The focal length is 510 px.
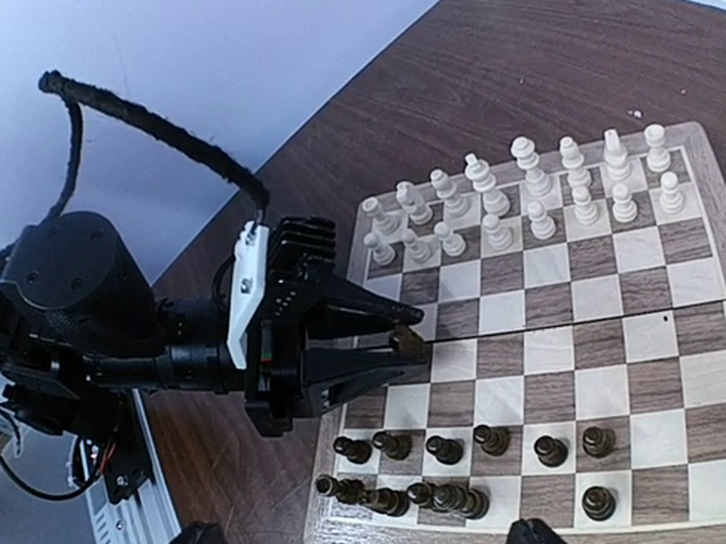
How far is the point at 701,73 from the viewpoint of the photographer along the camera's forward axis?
339 mm

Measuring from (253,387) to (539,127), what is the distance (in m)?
0.32

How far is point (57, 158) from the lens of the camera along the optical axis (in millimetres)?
525

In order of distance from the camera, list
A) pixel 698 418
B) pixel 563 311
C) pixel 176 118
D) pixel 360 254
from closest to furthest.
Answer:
1. pixel 698 418
2. pixel 563 311
3. pixel 360 254
4. pixel 176 118

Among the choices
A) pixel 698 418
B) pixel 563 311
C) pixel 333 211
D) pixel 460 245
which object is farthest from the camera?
pixel 333 211

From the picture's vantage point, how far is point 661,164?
292mm

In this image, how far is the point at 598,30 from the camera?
1.406ft

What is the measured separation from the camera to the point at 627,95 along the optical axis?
37.2 cm

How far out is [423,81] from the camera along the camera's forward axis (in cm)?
53.1

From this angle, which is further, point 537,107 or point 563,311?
point 537,107

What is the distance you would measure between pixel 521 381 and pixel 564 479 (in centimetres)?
6.5

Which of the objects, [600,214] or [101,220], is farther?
[600,214]

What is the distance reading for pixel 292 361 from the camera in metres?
0.26

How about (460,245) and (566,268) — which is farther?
(460,245)

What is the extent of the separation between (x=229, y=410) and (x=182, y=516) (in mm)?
109

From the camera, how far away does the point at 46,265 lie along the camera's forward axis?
210 millimetres

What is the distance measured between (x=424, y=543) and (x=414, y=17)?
0.67 meters

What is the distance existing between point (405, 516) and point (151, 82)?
54.1 centimetres

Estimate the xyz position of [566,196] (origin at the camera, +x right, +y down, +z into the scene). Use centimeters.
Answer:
(14.0, -5.2, 32.8)

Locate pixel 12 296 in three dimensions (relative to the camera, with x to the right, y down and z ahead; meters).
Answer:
(-0.178, 0.012, 0.214)

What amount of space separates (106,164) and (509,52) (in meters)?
0.49

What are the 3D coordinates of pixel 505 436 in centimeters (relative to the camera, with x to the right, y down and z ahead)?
(8.0, 9.2, 26.6)

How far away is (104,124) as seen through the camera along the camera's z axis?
21.28 inches
